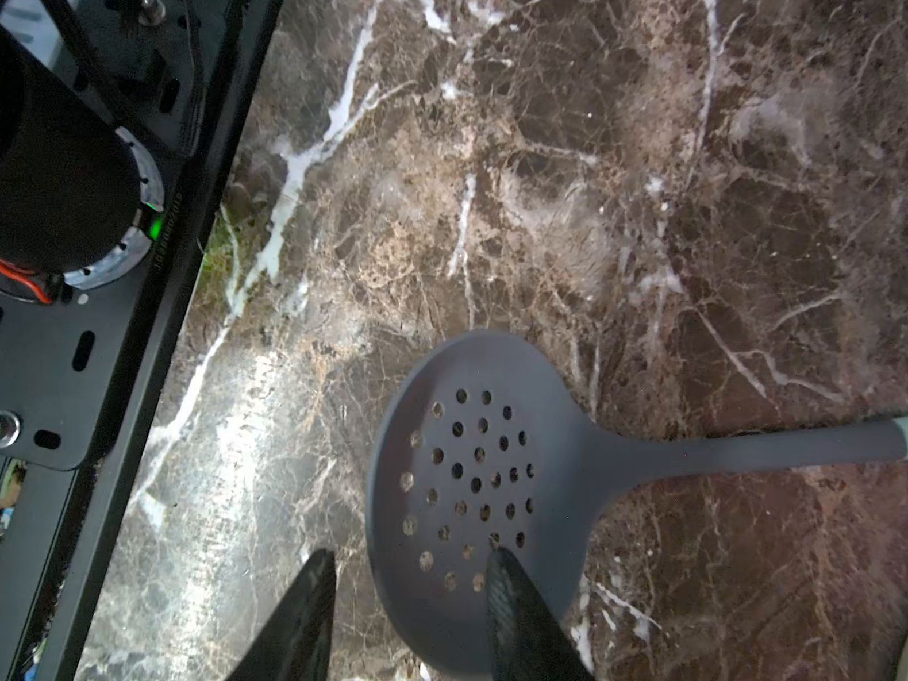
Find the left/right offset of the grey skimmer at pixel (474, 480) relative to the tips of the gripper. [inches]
0.9 to the right

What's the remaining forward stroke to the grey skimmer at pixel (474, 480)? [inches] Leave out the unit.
1.7

